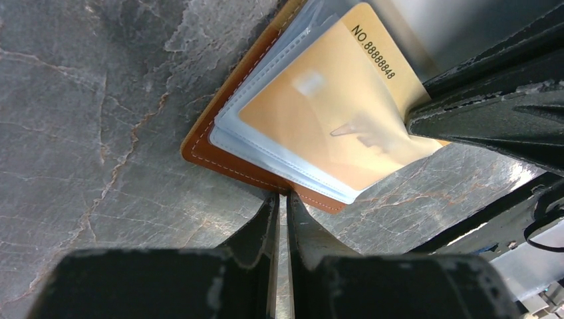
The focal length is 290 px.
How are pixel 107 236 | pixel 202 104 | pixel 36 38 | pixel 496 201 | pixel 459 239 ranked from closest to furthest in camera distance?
pixel 36 38, pixel 202 104, pixel 107 236, pixel 496 201, pixel 459 239

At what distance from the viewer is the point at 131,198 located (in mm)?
122

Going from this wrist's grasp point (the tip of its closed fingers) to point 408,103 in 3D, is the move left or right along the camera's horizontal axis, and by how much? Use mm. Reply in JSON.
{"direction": "right", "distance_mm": 51}

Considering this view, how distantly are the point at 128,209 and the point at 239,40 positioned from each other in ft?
0.285

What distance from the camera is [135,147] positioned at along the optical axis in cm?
10.8

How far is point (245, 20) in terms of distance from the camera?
0.297 ft

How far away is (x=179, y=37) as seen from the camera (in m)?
0.088

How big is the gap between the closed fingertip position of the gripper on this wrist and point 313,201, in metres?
0.017

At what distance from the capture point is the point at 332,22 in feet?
0.293

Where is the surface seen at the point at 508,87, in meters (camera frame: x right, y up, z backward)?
(0.065, 0.022, -0.084)

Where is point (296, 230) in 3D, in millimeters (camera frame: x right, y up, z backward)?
(3, -22, -92)

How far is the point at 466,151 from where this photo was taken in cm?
18.0

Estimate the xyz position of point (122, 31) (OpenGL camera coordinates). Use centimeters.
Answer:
(-4.7, 3.7, -8.2)

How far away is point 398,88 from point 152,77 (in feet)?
0.288

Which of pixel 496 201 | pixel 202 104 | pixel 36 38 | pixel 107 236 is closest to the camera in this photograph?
pixel 36 38

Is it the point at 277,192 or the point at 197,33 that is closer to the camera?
the point at 197,33

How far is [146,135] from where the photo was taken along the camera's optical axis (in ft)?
0.347

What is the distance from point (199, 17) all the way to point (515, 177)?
25.7 cm

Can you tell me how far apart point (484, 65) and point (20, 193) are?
0.169 metres

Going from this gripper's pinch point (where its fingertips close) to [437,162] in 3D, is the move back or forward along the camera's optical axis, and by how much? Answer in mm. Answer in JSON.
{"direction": "forward", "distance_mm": 28}

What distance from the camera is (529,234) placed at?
30.6 cm

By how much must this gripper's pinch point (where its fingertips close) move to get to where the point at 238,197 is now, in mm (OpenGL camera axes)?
(-22, 0, 7)

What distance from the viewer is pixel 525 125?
9.4 centimetres

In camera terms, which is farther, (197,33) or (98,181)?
(98,181)

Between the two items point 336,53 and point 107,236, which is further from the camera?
point 107,236

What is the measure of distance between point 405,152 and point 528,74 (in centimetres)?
6.1
